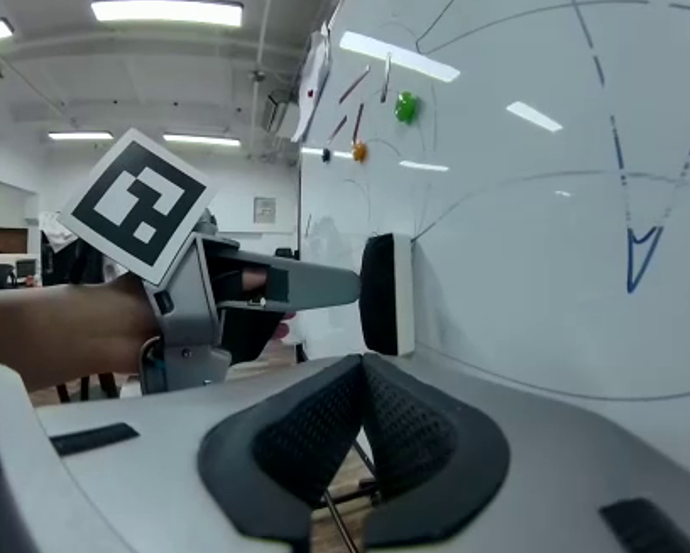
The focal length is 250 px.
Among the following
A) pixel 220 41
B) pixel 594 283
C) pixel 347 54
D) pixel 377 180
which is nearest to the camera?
pixel 594 283

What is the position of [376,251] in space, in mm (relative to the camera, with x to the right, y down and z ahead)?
(29, -23, 235)

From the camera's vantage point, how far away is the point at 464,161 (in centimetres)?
15.8

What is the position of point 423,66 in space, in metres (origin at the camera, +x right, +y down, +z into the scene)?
(0.072, -0.193, 0.181)

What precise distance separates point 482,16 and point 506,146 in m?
0.11

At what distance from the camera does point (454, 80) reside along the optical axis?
151mm

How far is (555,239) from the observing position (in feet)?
0.35

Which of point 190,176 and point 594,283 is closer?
point 594,283

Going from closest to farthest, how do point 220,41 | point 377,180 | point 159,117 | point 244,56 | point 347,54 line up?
point 377,180
point 347,54
point 220,41
point 244,56
point 159,117

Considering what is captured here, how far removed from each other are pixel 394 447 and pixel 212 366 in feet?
0.37

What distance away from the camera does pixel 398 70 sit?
220 mm

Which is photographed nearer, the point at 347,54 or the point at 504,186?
the point at 504,186

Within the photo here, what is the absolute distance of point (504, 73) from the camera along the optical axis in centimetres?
11.1

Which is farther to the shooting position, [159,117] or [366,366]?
[159,117]

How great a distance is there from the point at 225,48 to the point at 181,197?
3390 mm

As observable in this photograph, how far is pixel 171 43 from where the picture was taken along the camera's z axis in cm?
182.3

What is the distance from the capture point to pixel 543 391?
116 millimetres

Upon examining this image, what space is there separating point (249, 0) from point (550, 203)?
2.99m

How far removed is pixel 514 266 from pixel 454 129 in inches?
4.42

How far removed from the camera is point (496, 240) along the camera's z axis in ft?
0.47

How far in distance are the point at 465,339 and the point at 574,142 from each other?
0.464ft

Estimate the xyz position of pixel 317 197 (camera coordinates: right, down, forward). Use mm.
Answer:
(-65, -178, 557)

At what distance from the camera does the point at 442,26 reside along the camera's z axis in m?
0.15
